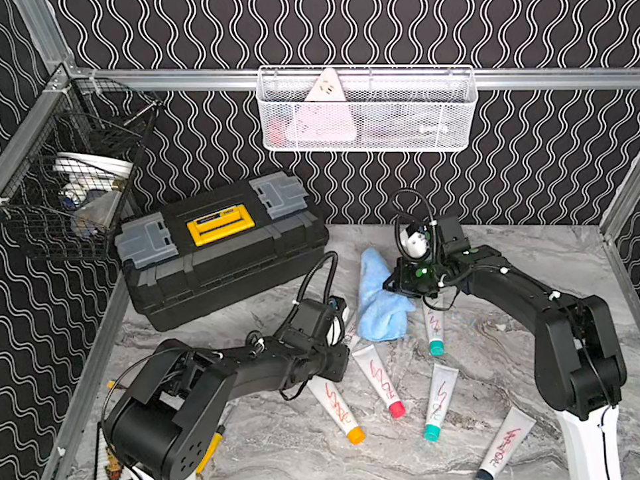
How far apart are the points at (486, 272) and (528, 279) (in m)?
0.063
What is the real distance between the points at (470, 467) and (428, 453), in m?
0.075
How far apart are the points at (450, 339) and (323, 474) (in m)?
0.375
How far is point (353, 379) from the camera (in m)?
0.975
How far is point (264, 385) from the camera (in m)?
0.657
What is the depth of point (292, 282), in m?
1.121
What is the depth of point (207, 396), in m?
0.507
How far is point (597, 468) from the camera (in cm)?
62.6
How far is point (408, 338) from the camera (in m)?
1.031
